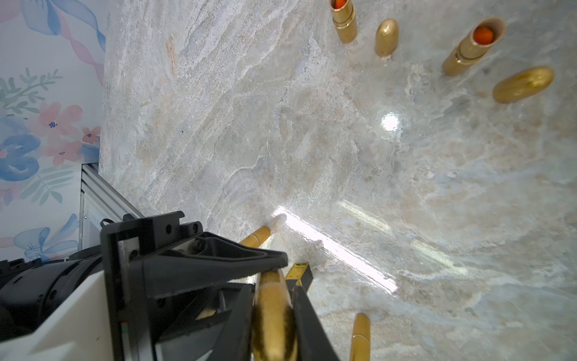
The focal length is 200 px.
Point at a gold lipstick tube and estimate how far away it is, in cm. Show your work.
Location: (469, 51)
Edge pixels: (465, 37), (483, 56)
Apparent size = √((483 - 465)² + (56 - 37)²) = 26 px
True size ≈ 1.8 cm
Distance from the camera = focal length × true size / apparent size = 200 × 1.8 / 26 = 13.8 cm
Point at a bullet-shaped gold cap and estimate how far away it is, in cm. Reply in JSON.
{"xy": [387, 32], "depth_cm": 16.8}
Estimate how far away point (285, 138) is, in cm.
26.1
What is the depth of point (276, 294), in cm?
8.4
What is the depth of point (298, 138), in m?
0.25
